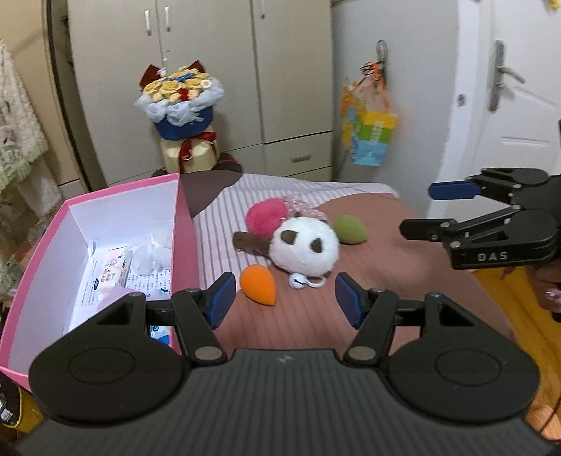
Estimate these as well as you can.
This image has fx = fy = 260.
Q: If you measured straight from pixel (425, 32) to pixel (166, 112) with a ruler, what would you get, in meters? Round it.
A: Approximately 0.76 m.
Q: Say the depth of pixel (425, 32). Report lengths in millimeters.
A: It's roughly 503 mm from the lens.
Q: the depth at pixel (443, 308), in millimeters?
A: Looks like 78 mm.
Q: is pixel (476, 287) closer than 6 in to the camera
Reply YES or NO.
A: NO
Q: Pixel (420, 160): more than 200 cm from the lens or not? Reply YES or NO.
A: NO
